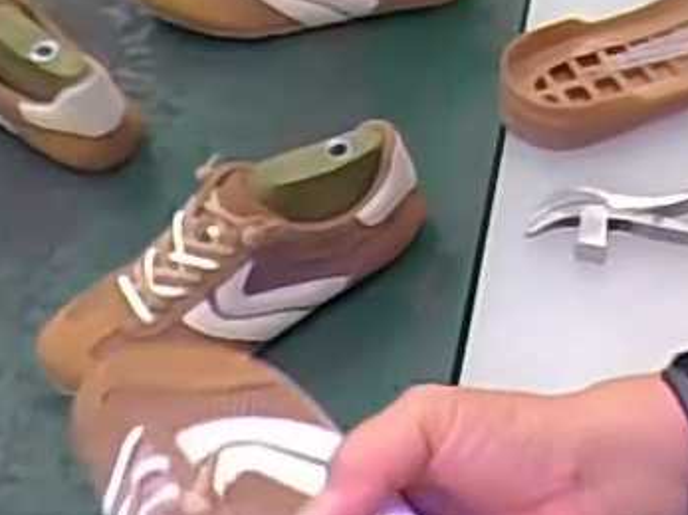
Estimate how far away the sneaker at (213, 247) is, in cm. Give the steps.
Edges: (45, 375), (404, 140)
Actual span across the line of sight ≈ 25.0 cm
Apparent span = √((404 - 45)² + (375 - 140)²) = 429 px
Focal length ≈ 1240 px
Depth = focal length × actual span / apparent span = 1240 × 25.0 / 429 = 72.3 cm
